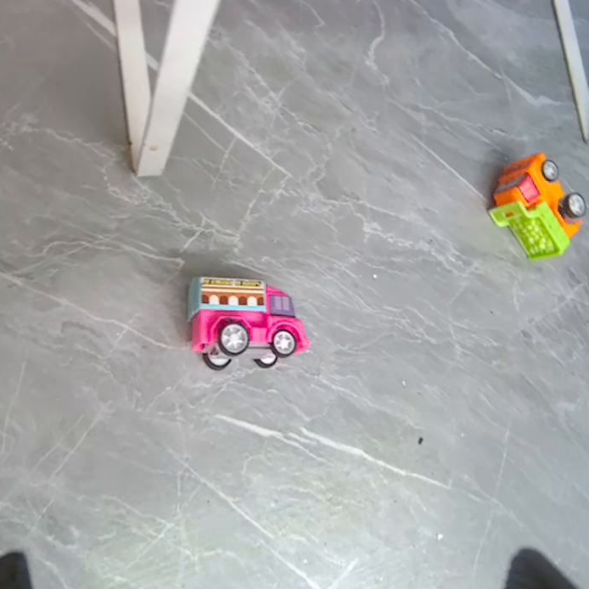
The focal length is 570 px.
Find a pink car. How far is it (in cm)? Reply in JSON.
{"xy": [239, 313], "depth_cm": 24.1}
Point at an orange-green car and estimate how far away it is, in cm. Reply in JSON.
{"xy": [540, 210], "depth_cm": 30.4}
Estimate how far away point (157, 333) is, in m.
0.251
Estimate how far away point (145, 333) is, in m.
0.249
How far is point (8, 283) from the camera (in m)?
0.235
